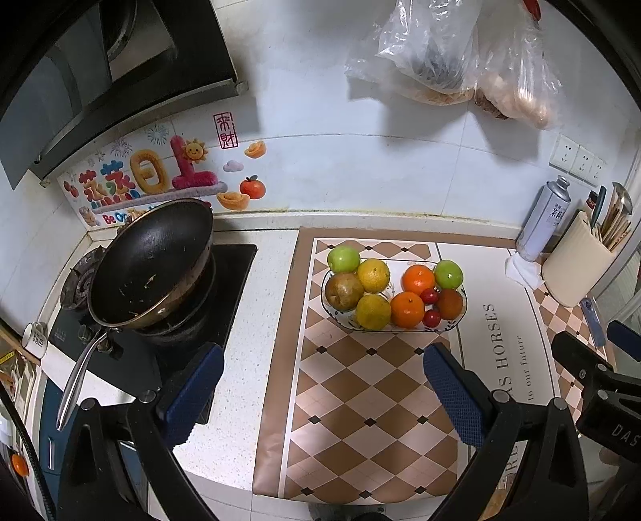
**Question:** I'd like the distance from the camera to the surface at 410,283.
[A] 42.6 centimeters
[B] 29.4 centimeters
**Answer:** [A]

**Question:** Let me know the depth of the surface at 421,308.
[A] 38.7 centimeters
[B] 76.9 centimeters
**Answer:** [A]

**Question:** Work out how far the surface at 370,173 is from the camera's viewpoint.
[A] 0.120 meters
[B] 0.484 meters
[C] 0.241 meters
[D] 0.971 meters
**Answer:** [B]

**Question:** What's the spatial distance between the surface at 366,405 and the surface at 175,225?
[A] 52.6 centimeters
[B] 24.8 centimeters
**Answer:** [A]

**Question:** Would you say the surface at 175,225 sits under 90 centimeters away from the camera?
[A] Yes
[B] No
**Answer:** [A]

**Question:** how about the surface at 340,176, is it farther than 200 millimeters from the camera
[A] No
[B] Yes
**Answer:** [B]

